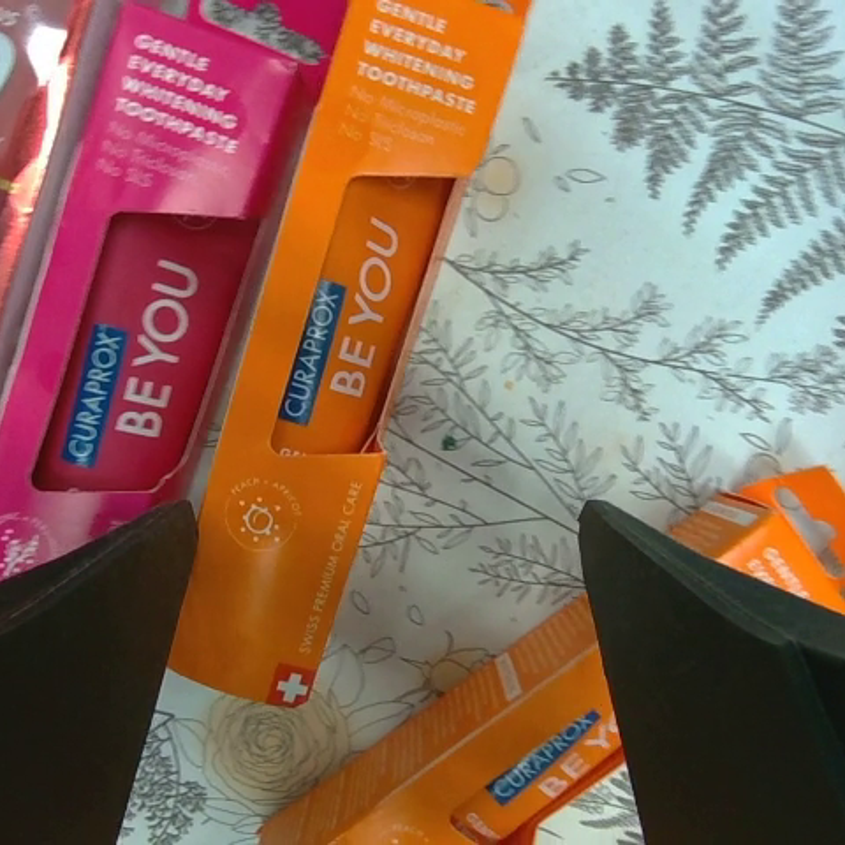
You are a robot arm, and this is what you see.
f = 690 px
[request] Suppose a robot must pull the pink carton near (162, 229), not push it, so it lines up with the image centre. Which side of the pink carton near (162, 229) should the gripper hold, left or right?
[reply] right
[request] If someone blew on the pink carton near (162, 229) from the side facing away from the middle of the photo, which way would it drift in the image, left or right?
[reply] right
